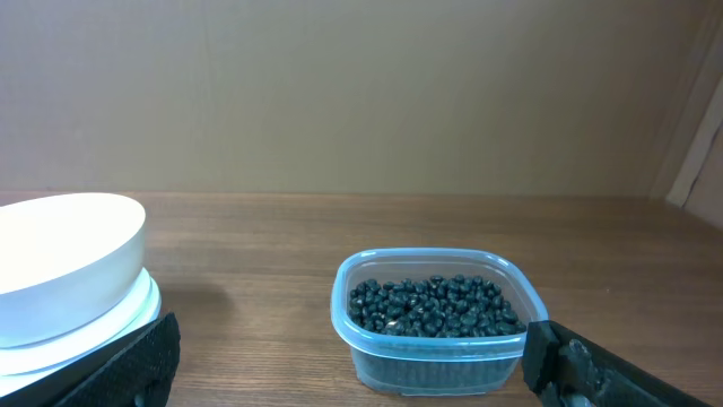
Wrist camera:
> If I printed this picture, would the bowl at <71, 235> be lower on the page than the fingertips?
No
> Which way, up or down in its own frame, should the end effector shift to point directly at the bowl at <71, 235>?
Down
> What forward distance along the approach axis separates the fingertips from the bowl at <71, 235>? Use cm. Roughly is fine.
25 cm
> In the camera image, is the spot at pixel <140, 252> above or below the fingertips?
Above
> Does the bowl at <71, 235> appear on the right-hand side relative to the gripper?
No
